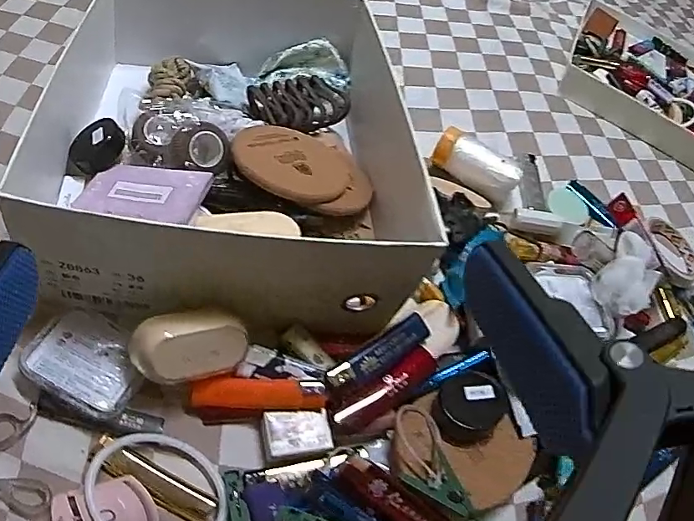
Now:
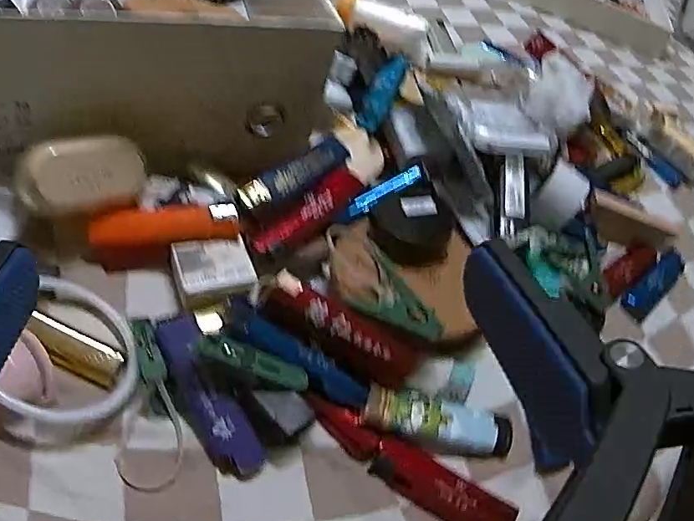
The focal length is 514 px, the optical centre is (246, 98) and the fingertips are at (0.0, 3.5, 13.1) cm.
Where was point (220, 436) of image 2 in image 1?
out of view
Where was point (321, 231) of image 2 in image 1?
[393, 407]
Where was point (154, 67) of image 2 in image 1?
[267, 266]
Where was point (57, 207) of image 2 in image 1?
[167, 379]
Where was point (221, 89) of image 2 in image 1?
[322, 280]
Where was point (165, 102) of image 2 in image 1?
[272, 288]
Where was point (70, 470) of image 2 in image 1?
out of view
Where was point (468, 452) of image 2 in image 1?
out of view
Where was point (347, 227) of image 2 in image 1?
[415, 405]
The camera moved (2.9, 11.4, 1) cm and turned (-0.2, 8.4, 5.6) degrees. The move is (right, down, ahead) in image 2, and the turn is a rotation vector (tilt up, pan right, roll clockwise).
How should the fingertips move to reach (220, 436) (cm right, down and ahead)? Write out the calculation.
Same point in image 1: out of view, so can't triangulate
Depth by eye ≈ 18.4 cm
Right of the camera ≈ -1.1 cm
Down from the camera ≈ 14.3 cm
Offset = (right, down, depth) − fingertips = (-1.1, 14.3, 18.4) − (0.0, 3.5, 13.1) = (-1.1, 10.8, 5.3) cm
Between the fingers? no
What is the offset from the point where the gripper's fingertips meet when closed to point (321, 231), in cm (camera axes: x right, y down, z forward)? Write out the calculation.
Same point in image 1: (393, 407)
Lens distortion: too large to triangulate
Depth by eye ≈ 28.0 cm
Right of the camera ≈ 4.2 cm
Down from the camera ≈ 7.5 cm
Offset = (right, down, depth) − fingertips = (4.2, 7.5, 28.0) − (0.0, 3.5, 13.1) = (4.2, 4.0, 14.9) cm
Between the fingers? no
